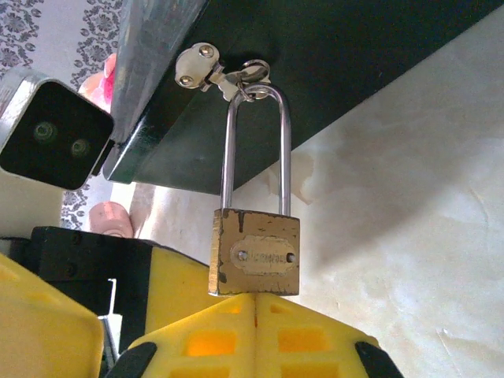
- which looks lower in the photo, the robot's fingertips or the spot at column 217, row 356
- the spot at column 217, row 356
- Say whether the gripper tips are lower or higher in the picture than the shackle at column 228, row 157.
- lower
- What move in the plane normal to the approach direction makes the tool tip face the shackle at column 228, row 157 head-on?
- left 0.8 centimeters / up 3.7 centimeters
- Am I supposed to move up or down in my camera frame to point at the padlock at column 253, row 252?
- up
